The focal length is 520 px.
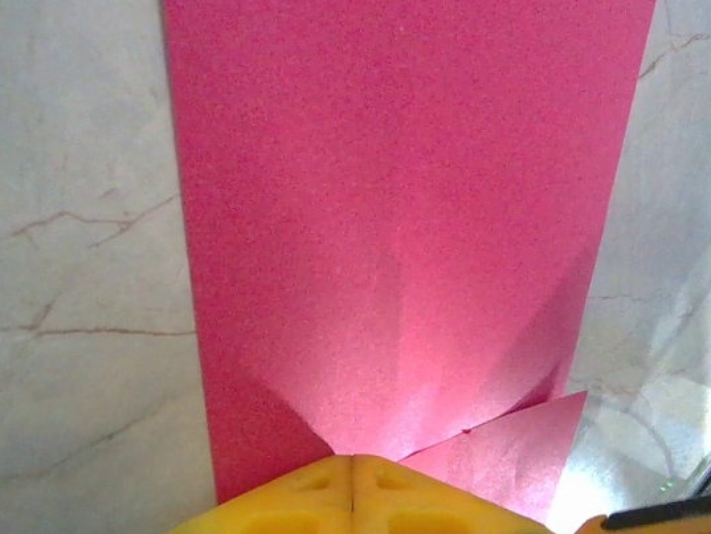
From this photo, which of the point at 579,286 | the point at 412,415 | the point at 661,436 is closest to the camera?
the point at 412,415

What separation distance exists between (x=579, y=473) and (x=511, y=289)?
100 mm

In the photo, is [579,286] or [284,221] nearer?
[284,221]

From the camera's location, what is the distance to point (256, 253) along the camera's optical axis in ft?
0.225

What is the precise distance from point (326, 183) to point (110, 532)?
54 mm

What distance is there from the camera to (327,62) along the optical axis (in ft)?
0.223

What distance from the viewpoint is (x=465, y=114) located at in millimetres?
88

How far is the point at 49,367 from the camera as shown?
5.5cm

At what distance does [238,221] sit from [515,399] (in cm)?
9.1

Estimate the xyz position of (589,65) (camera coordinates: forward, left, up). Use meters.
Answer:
(0.109, -0.048, 0.041)

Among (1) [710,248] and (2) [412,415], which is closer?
(2) [412,415]

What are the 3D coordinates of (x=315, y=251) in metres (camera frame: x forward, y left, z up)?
(0.075, 0.006, 0.002)

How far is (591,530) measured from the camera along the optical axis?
0.117 meters

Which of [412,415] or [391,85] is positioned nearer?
[391,85]

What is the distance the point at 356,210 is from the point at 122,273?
35mm

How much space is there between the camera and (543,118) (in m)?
0.103

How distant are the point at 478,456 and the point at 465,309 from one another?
0.143ft

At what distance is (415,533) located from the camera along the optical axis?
0.234 ft

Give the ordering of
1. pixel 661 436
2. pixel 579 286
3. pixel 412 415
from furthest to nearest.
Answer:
pixel 661 436
pixel 579 286
pixel 412 415

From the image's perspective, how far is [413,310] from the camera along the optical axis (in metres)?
0.093

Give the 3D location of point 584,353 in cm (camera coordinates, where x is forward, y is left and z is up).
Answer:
(14.9, -6.6, -2.5)

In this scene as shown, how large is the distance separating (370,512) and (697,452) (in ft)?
1.000

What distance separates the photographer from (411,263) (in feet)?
0.292
